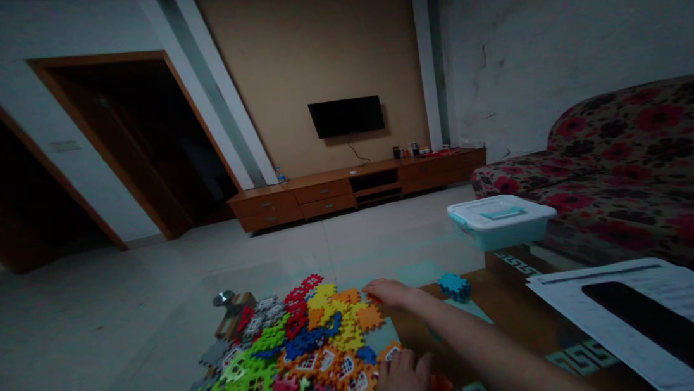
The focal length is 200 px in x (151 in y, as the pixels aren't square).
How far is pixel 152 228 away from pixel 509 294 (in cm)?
367.8

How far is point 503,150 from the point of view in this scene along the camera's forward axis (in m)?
1.910

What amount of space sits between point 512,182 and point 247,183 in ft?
7.447

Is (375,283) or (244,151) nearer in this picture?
(375,283)

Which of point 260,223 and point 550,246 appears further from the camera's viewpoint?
point 260,223

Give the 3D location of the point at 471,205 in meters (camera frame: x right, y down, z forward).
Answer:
(0.421, 0.042, 0.652)

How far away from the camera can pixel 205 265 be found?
1.756m

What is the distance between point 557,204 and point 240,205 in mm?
2045

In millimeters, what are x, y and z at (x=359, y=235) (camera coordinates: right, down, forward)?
(94, 380, 1504)

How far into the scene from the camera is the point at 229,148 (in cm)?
193.4

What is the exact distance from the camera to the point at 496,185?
3.457 ft

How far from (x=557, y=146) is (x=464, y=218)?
1352mm

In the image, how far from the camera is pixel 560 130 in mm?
1169

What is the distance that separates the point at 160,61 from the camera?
2.205 metres

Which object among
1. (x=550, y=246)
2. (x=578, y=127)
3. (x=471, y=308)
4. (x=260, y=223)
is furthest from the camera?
(x=260, y=223)

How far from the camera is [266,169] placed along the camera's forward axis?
6.831 feet

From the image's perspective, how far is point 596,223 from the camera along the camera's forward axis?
726 mm

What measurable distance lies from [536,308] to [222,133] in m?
2.450

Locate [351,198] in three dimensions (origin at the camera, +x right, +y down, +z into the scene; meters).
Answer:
(0.053, 0.030, 1.962)

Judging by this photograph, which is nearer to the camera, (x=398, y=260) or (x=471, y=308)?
(x=471, y=308)

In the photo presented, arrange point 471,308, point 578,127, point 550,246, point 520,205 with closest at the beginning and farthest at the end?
point 471,308, point 520,205, point 550,246, point 578,127

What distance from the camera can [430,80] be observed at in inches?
76.65

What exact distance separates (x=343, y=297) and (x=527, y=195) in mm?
1059
